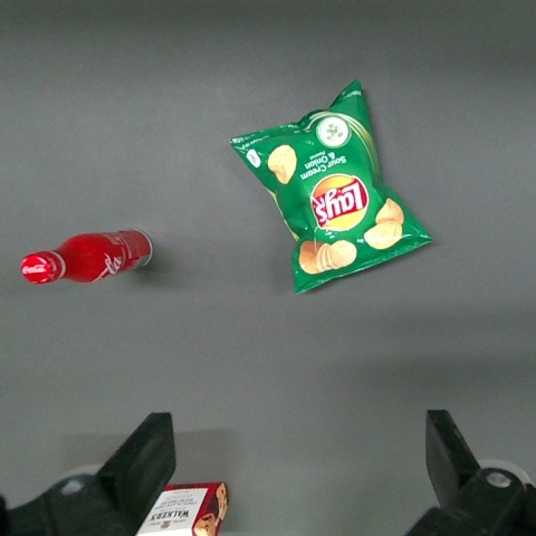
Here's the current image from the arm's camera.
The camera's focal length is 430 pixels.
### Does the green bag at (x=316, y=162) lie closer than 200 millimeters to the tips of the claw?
no

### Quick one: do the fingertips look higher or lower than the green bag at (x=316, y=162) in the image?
lower

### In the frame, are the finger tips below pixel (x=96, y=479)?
no

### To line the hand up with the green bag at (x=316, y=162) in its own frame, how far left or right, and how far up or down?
1 millimeter right, 122 millimeters up

